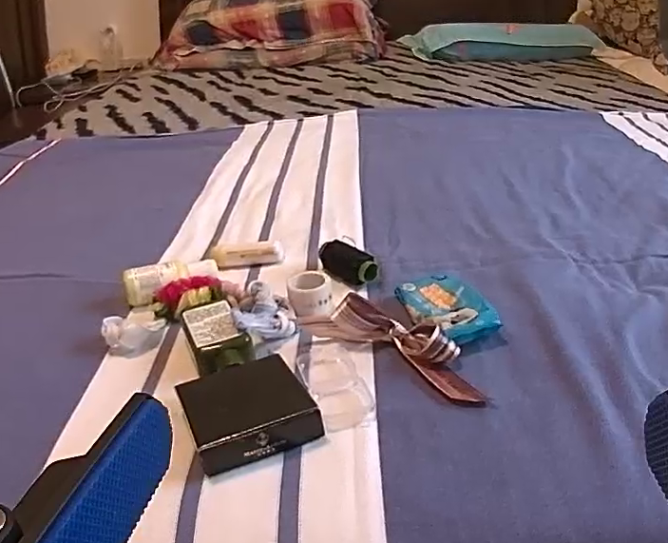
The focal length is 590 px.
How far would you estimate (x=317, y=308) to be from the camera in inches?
17.25

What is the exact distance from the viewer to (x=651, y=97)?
1.109 metres

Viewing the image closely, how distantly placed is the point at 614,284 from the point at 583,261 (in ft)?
0.155

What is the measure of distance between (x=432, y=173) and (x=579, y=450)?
47.0 centimetres

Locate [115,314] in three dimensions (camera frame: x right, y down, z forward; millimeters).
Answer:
(-182, 37, 463)

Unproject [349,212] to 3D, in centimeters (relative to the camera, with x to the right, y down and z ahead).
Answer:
(1.6, -6.1, 61.1)

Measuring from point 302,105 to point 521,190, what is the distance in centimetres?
62.4

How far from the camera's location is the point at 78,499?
8.0cm

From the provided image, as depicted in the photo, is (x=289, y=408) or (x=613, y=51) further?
(x=613, y=51)

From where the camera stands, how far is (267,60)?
5.092ft

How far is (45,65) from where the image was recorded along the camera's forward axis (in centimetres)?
200.6

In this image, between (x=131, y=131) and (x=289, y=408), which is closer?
(x=289, y=408)

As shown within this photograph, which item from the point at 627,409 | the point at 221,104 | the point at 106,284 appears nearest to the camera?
the point at 627,409

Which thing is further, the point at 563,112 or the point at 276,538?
the point at 563,112

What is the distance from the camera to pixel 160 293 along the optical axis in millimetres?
450

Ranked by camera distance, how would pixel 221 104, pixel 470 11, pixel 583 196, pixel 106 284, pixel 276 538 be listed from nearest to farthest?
pixel 276 538
pixel 106 284
pixel 583 196
pixel 221 104
pixel 470 11

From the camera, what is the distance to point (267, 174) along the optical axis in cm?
75.3

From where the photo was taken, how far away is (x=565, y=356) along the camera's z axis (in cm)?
35.4

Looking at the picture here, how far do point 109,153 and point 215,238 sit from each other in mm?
428

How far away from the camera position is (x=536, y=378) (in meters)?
0.342

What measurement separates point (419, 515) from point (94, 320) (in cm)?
31.4

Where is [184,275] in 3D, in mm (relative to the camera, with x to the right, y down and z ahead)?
(-122, 4, 467)

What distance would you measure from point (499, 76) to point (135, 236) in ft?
3.449
